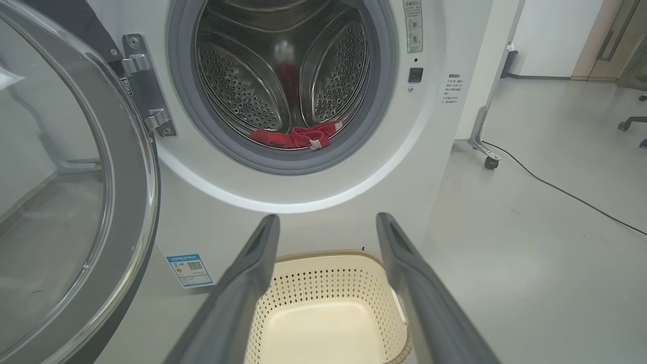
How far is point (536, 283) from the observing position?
57.3 cm

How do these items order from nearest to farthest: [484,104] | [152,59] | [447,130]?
[152,59], [447,130], [484,104]

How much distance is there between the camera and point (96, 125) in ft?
0.694

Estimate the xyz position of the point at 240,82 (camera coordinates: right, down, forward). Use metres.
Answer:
(-0.226, -0.257, 0.668)

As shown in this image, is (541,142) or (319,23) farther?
(541,142)

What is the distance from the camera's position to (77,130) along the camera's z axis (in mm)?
214

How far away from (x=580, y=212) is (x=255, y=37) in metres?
1.157

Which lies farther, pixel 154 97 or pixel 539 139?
pixel 539 139

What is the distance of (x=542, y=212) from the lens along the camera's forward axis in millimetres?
798

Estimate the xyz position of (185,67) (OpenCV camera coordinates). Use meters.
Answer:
(-0.181, -0.143, 0.318)

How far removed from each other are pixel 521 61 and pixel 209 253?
10.819 feet

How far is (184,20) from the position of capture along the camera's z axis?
11.46 inches

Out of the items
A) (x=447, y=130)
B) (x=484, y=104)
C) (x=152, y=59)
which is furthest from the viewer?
(x=484, y=104)

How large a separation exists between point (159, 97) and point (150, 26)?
8.7cm

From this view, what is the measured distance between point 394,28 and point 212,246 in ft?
1.556

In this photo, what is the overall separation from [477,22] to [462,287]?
533mm

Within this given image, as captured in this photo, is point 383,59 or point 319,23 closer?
point 383,59

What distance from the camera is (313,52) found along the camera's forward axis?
1.962 feet

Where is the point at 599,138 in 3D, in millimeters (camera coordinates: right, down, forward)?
(1565, -220, 1318)

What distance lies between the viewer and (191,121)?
1.172ft

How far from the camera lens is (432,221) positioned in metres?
0.754

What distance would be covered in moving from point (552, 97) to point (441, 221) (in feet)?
7.176

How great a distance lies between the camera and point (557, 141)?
1270mm
